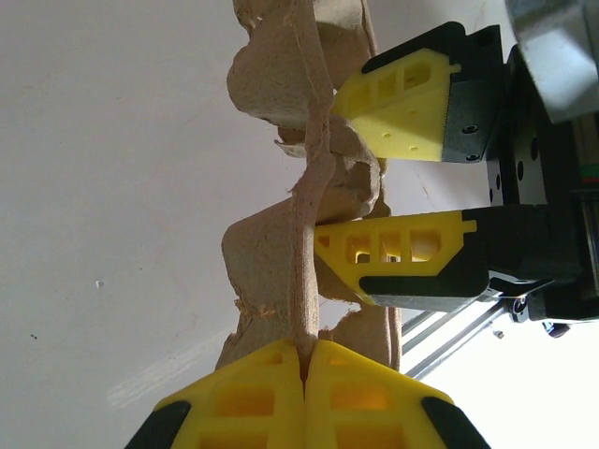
Along the viewing direction, how far away is the spot at pixel (289, 51), in cm? Answer in JSON. -> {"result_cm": 11.1}
which is deeper the spot at pixel (204, 276) or the spot at pixel (344, 180)
Answer in JSON. -> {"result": "spot at pixel (204, 276)"}
Which is farther from the spot the photo was taken from, the spot at pixel (139, 25) or the spot at pixel (389, 155)? Answer in JSON. -> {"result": "spot at pixel (139, 25)"}
